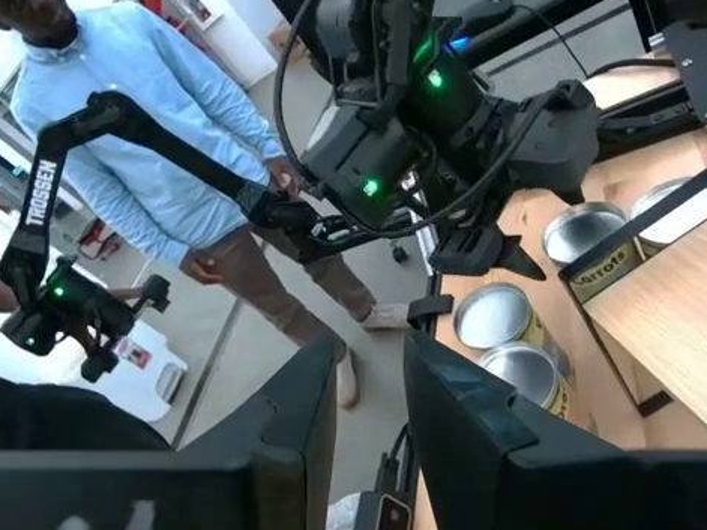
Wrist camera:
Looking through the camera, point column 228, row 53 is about 5243 millimeters away.
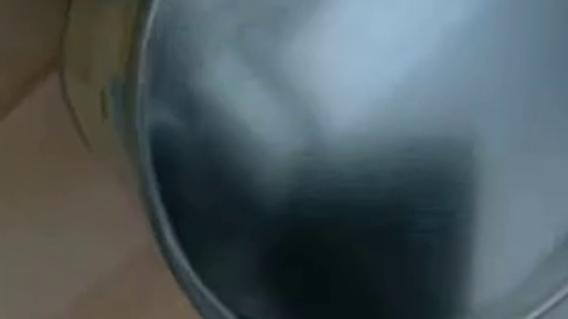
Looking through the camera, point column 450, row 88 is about 79 millimeters away.
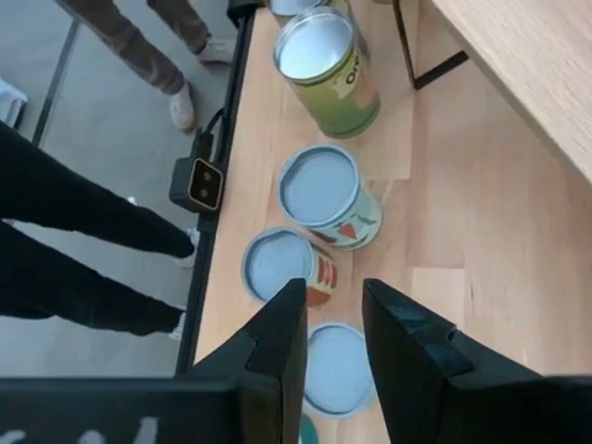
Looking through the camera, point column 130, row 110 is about 1817 millimeters away.
